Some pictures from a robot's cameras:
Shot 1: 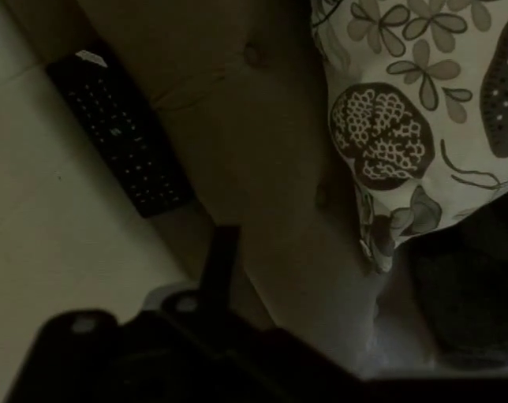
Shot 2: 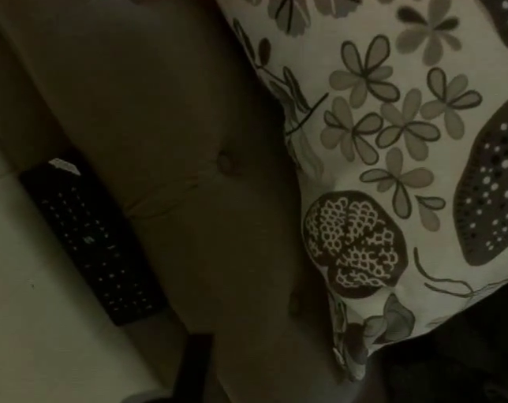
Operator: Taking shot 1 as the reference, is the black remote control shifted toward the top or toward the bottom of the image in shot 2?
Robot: toward the bottom
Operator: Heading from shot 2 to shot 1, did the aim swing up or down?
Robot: down
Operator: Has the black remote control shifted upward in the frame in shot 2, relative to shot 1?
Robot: no
